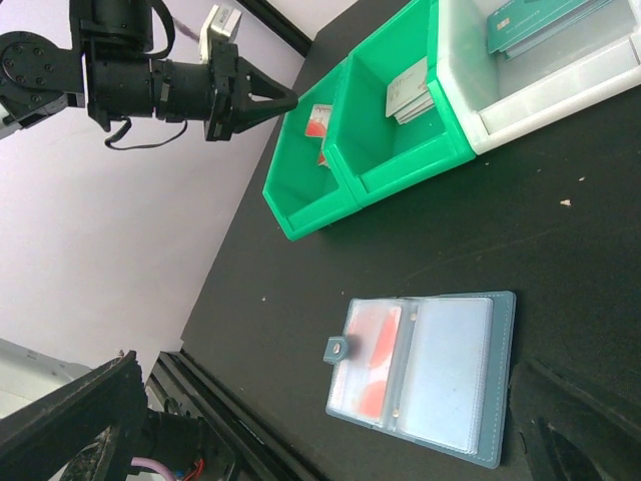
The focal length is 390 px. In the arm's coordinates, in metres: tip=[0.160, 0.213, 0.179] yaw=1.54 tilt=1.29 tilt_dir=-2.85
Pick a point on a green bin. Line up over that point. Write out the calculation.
Green bin: pixel (368, 157)
Spot straight below the gripper: (600, 472)
Gap right in the image: about -0.084 m
Gap up in the image: about 0.281 m
Image right, in the arm's axes = (cos(yaw), sin(yaw)) = (cos(1.54), sin(1.54)) = (0.031, 1.000)
Image up, in the arm's axes = (-sin(yaw), cos(yaw)) = (-1.000, 0.031)
Move = gap right * image right + gap up * image up = -0.084 * (0.031, 1.000) + 0.281 * (-1.000, 0.031) = (-0.284, -0.075) m
Goal = tip + move = (0.160, 0.213) + (-0.284, -0.075) = (-0.124, 0.138) m
Distance to move = sqrt((-0.284)^2 + (-0.075)^2) = 0.294 m
Lined up before the move (within 0.02 m)? 0.294 >= 0.02, so no
